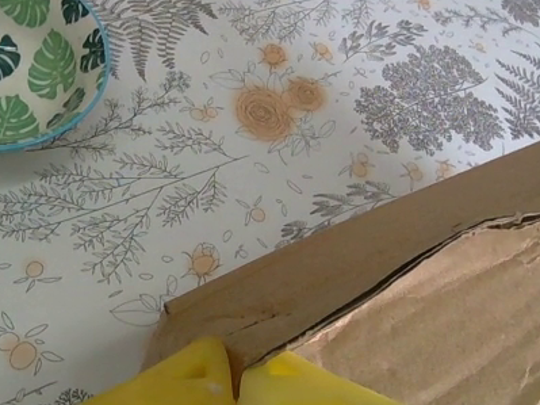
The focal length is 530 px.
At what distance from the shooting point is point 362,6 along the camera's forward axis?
45.8 cm

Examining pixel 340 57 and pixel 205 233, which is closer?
pixel 205 233

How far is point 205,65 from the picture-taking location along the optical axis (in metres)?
0.36

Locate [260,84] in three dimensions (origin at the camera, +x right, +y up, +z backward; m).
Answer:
(-0.007, 0.084, -0.373)

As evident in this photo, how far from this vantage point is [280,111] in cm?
37.0

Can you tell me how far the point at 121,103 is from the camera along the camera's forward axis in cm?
32.2

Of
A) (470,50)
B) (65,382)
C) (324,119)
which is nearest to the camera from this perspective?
(65,382)

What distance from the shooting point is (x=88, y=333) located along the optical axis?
0.26 meters

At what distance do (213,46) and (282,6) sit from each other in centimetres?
8.3

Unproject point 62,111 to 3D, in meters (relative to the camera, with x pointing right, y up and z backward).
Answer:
(-0.114, 0.050, -0.279)

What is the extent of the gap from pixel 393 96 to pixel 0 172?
0.29m

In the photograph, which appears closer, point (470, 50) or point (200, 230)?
point (200, 230)

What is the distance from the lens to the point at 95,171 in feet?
0.97

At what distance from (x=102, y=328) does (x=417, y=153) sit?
0.854 feet

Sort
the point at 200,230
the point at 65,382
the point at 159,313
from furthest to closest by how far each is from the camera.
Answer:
1. the point at 200,230
2. the point at 159,313
3. the point at 65,382

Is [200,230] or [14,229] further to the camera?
[200,230]

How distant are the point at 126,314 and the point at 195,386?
0.21m

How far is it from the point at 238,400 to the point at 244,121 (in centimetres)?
29.3

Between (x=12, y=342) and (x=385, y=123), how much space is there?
0.957 ft

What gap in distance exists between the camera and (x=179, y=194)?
0.31 metres

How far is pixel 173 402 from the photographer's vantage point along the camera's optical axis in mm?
72

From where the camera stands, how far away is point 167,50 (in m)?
0.35

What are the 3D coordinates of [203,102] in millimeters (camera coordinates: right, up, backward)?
(-44, 67, -347)
